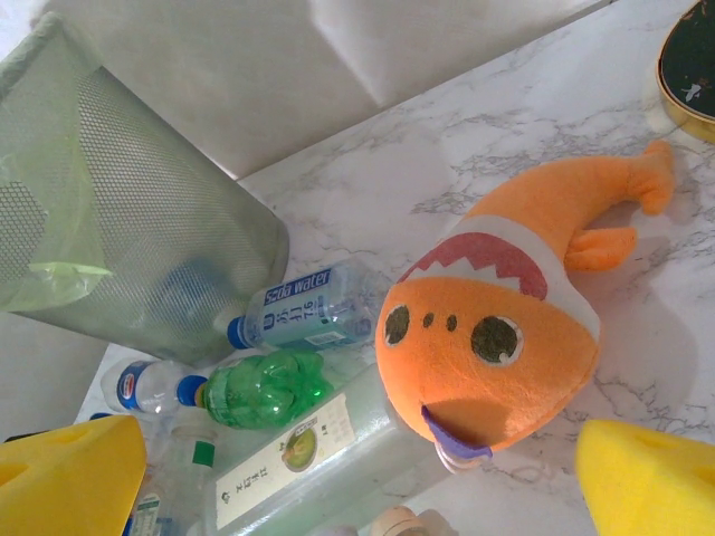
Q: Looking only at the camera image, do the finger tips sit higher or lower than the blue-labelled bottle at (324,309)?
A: lower
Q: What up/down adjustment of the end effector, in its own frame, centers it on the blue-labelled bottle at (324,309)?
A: down: 9.3 cm
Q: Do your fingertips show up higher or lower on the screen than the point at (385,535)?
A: higher
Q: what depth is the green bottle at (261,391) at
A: 33.0 cm
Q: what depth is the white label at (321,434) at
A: 27.3 cm
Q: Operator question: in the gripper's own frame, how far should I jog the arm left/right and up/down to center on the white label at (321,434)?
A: left: 2.5 cm; down: 13.5 cm
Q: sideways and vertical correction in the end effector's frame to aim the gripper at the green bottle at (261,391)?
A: left: 7.4 cm; down: 14.8 cm
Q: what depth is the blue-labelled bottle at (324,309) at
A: 33.3 cm
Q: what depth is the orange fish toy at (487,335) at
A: 20.4 cm
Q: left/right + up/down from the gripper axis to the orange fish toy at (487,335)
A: right: 5.9 cm; down: 4.1 cm
